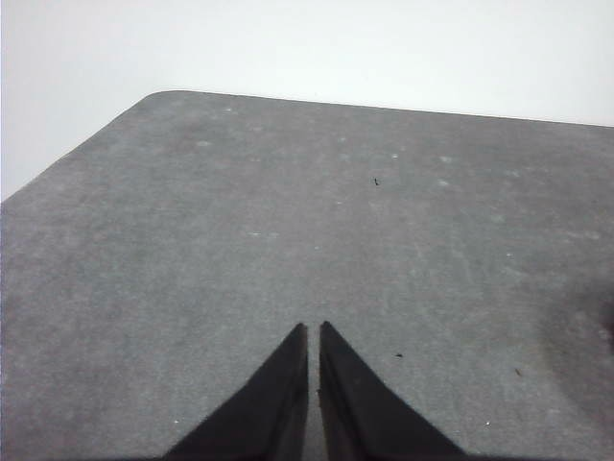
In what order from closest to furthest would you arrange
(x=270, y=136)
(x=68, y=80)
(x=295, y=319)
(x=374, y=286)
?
1. (x=295, y=319)
2. (x=374, y=286)
3. (x=270, y=136)
4. (x=68, y=80)

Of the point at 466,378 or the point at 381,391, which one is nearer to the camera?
the point at 381,391

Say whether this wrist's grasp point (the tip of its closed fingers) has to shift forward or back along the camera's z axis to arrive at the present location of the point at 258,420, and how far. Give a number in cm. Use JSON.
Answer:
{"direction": "back", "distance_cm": 4.7}

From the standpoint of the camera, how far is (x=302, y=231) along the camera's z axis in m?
0.39

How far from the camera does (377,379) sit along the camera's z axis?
0.09 m

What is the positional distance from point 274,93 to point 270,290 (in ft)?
1.54

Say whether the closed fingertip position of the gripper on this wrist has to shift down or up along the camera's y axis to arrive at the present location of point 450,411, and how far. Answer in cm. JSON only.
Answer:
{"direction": "down", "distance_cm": 7.1}

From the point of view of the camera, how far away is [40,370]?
0.25 m

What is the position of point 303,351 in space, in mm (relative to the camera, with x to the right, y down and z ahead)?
(-3, 29, 106)

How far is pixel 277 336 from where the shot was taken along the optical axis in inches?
11.14

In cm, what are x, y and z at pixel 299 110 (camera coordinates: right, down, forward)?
(-2.3, -18.5, 67.2)

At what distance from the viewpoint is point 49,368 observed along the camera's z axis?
0.826ft

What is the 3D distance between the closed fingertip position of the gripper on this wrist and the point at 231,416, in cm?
4.8

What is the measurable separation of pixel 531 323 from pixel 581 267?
10.2 cm

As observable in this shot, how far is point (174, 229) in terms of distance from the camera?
379 mm

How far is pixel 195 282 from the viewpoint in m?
0.32

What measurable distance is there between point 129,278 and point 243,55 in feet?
1.53

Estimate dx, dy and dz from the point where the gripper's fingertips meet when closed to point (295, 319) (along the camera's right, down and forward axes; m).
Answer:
(-0.014, 0.031, 0.173)

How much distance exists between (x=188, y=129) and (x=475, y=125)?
16.64 inches

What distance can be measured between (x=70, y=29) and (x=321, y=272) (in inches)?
23.16

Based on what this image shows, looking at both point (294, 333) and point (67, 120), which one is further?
point (67, 120)

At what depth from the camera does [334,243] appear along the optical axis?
376 mm

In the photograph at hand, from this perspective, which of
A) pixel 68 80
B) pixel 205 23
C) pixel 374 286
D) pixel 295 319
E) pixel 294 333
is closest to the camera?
pixel 294 333

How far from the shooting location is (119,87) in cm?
70.0

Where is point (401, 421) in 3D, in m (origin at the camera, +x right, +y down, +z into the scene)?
(0.015, 0.033, 0.075)

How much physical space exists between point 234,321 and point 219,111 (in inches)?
17.08

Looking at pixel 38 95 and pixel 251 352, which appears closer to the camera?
pixel 251 352
